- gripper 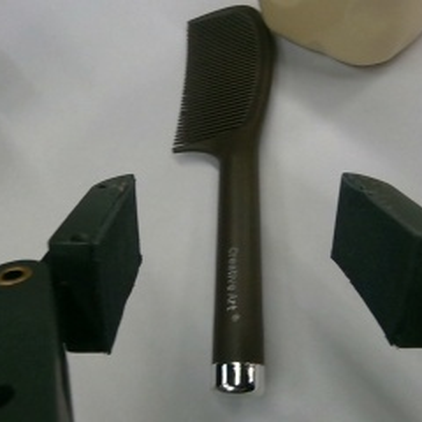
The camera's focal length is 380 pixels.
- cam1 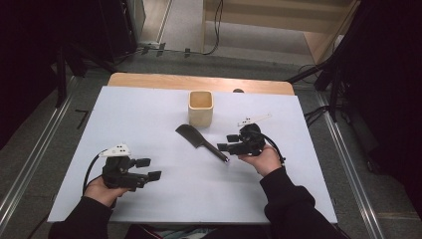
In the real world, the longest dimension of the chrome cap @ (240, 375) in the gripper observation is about 0.6 inches.
